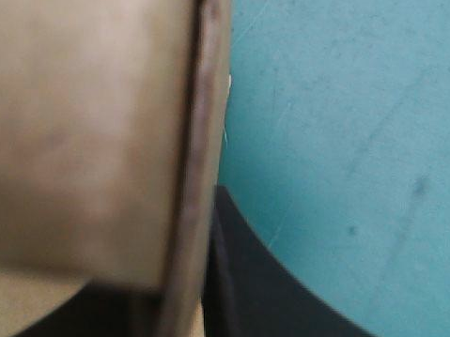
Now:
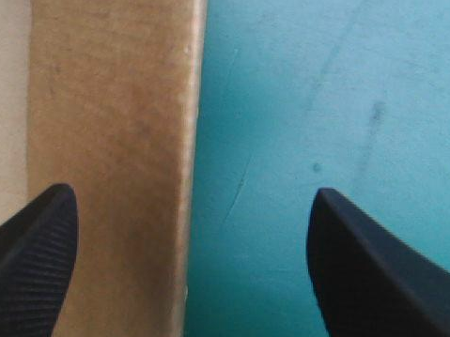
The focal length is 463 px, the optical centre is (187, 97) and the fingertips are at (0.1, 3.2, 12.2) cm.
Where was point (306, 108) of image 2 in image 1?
[350, 170]
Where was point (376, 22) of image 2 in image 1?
[428, 101]
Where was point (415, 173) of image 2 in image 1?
out of view
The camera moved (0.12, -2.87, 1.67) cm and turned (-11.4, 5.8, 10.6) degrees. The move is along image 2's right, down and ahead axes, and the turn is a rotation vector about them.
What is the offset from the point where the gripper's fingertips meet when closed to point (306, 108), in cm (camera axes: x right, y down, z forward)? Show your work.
Same point in image 1: (350, 170)
Lens distortion: small
With the camera's turn undone = (350, 170) rotated by (11.4, -5.8, -10.6) degrees = (300, 51)
Shift in y = 51 - 108 = -57 px
Pixels from centre = 51 - 97 = -46 px
Depth = (focal length * move down - pixels from centre * move ahead) / shift = (463 * (-2.87) - (-46) * 1.67) / (-57) = (-1328.81 - (-76.82)) / (-57) = -1251.99 / (-57) = 22.0 cm
Right of the camera = (x - centre x) * depth / focal length = (306 - 187) * 22.0 / 463 = 5.7 cm
Down from the camera = (y - centre y) * depth / focal length = (108 - 97) * 22.0 / 463 = 0.5 cm
Offset = (right, down, depth) - fingertips = (5.7, 0.5, 22.0) - (0.1, 3.2, 12.2) = (5.6, -2.7, 9.8) cm
Between the fingers? no
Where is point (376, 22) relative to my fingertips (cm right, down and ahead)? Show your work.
Same point in image 1: (428, 101)
Lens distortion: small
With the camera's turn undone = (428, 101) rotated by (11.4, -5.8, -10.6) degrees = (365, -30)
Shift in y = -30 - 22 = -52 px
Pixels from centre = -30 - 97 = -127 px
Depth = (focal length * move down - pixels from centre * move ahead) / shift = (463 * (-2.87) - (-127) * 1.67) / (-52) = (-1328.81 - (-212.09)) / (-52) = -1116.72 / (-52) = 21.5 cm
Right of the camera = (x - centre x) * depth / focal length = (376 - 187) * 21.5 / 463 = 8.8 cm
Down from the camera = (y - centre y) * depth / focal length = (22 - 97) * 21.5 / 463 = -3.5 cm
Offset = (right, down, depth) - fingertips = (8.8, -3.5, 21.5) - (0.1, 3.2, 12.2) = (8.7, -6.7, 9.3) cm
Between the fingers? no
